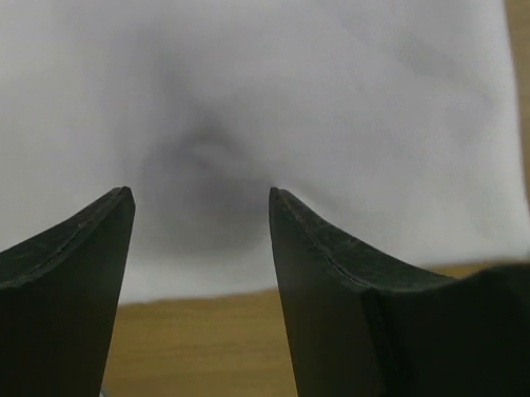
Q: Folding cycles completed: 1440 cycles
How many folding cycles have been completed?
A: A total of 1440 cycles have been completed.
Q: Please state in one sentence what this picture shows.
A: The picture shows two dark gripper fingers above a pale, softly wrinkled item, apparently a piece of cloth, lying on a brown surface.
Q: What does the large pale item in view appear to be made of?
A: Fabric, apparently.
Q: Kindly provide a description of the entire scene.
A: A pale grey or white item resembling cloth covers most of the view, with soft creases and a shadow near its centre. It rests on a brown surface that is visible along the bottom and right side. Two dark gripper fingers extend into the view from the lower left and lower right.
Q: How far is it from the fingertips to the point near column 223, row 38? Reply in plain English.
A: Straight-line range from the fingertips to the point near column 223, row 38: 5.9 cm.
